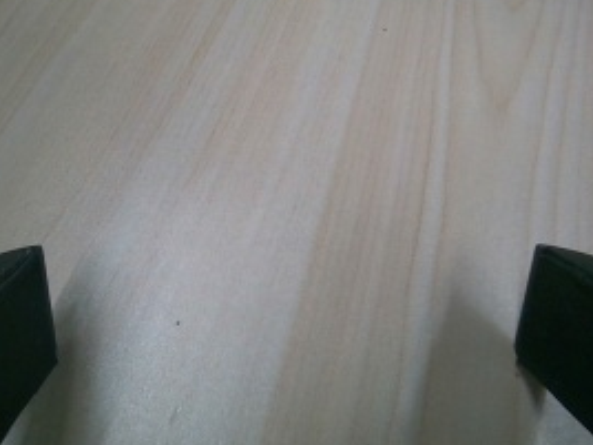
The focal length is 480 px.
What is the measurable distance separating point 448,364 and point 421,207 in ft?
0.119

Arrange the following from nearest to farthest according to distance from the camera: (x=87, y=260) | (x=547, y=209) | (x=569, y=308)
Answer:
(x=569, y=308) < (x=87, y=260) < (x=547, y=209)

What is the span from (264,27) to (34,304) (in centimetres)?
10.2

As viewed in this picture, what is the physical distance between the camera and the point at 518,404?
99mm

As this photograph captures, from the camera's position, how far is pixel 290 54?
13.6 centimetres

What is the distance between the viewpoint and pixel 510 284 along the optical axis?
0.364ft

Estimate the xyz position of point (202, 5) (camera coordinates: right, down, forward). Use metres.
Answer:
(-0.028, -0.065, 0.141)

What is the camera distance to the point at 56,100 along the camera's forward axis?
0.120m

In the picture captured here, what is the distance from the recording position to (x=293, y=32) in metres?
0.140

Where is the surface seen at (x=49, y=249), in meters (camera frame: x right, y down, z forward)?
(-0.055, 0.006, 0.101)

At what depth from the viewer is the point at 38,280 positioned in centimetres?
7.5

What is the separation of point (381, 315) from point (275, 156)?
4.6 cm

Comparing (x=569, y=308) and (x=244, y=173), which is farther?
(x=244, y=173)

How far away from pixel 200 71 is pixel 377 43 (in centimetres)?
5.1

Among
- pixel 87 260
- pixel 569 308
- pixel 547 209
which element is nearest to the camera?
pixel 569 308

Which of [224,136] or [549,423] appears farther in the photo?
[224,136]

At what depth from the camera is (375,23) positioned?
145 millimetres

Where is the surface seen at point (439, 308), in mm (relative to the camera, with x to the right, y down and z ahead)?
(30, 18, 106)

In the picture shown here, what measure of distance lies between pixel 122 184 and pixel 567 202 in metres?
0.106

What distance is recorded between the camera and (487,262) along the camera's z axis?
0.113m

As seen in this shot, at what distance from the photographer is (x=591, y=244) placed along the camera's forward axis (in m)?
0.118

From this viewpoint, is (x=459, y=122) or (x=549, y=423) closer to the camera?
(x=549, y=423)
